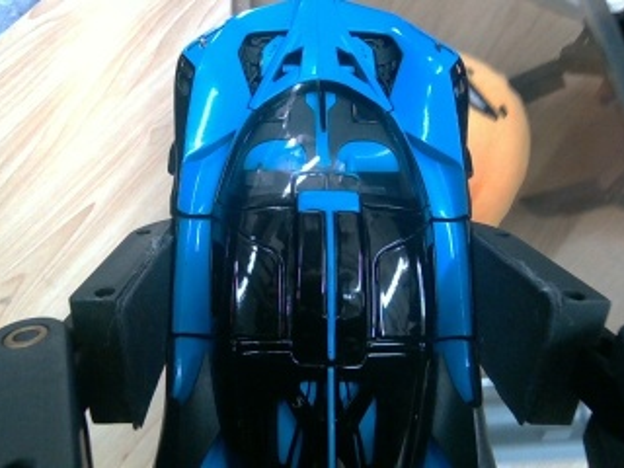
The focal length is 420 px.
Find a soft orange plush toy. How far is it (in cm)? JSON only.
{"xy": [500, 127], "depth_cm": 21.4}
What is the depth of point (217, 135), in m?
0.089
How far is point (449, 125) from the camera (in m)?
0.088
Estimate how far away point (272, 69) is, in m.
0.090
